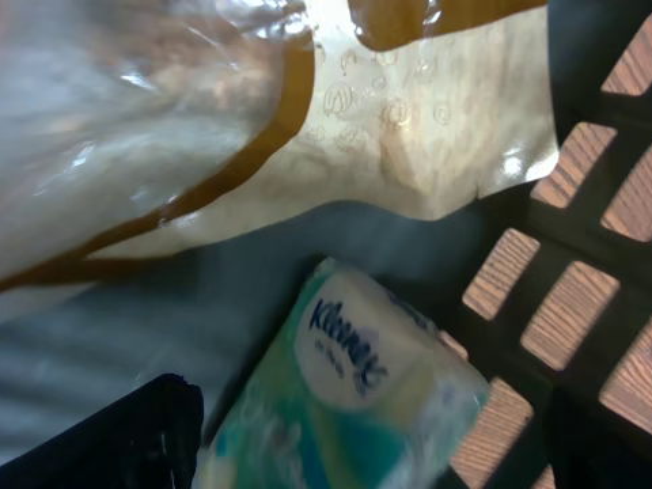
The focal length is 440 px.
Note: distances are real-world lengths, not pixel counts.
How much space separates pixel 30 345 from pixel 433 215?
102 millimetres

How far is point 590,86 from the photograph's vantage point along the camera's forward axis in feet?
0.382

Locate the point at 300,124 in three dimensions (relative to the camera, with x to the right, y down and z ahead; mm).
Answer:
(-5, -24, 90)

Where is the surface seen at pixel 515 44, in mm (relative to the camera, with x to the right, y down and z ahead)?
(43, -46, 97)

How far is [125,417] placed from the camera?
3.02 inches

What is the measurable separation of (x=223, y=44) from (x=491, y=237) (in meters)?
0.087

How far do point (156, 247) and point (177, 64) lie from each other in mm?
44

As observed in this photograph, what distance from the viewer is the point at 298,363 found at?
112mm

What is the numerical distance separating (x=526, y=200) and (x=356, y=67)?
65mm

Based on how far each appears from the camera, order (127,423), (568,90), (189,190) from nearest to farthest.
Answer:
(127,423)
(189,190)
(568,90)

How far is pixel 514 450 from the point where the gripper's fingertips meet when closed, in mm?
36

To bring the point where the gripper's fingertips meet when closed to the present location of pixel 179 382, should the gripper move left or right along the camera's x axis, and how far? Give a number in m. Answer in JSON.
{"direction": "left", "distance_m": 0.040}

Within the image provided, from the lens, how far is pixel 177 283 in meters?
0.114

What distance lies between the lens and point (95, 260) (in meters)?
0.101

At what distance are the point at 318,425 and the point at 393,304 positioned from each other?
0.113 feet

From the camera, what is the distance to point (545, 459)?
9.0 centimetres

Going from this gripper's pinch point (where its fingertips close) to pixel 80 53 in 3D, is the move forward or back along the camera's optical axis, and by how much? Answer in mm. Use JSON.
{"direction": "back", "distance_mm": 21}

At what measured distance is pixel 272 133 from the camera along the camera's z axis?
9.1 cm

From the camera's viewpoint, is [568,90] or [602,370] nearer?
[602,370]

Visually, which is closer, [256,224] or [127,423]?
[127,423]

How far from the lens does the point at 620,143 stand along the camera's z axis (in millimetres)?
104

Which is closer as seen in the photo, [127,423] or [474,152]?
[127,423]

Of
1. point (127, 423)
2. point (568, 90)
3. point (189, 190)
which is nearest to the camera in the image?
point (127, 423)

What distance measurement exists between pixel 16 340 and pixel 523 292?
0.122m

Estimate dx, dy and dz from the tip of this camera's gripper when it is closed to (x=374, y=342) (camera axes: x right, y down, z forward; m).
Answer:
(0.003, -0.011, 0.007)

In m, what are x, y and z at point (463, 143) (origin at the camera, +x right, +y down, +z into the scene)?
(0.033, -0.024, 0.103)

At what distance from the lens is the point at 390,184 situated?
106 millimetres
